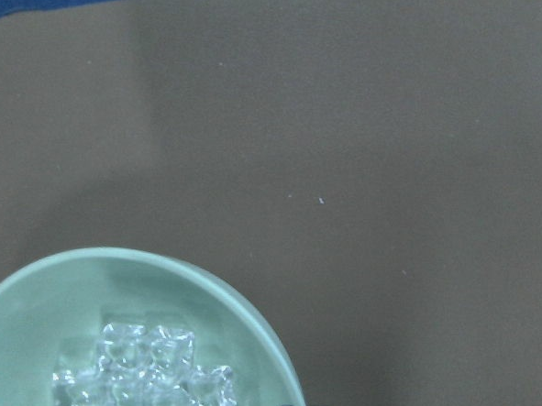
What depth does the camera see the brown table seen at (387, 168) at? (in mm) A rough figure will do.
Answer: about 182 millimeters
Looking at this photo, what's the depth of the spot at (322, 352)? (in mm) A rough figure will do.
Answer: about 193 millimeters
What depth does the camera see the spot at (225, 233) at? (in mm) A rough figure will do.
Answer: about 190 millimeters
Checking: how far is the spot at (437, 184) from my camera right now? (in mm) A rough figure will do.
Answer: about 181 millimeters
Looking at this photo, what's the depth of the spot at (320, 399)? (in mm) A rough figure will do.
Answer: about 195 millimeters
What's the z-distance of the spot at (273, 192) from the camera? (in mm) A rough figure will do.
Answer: about 187 millimeters
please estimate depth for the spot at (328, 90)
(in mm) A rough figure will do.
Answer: about 180 millimeters
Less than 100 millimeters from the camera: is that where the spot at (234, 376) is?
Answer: no
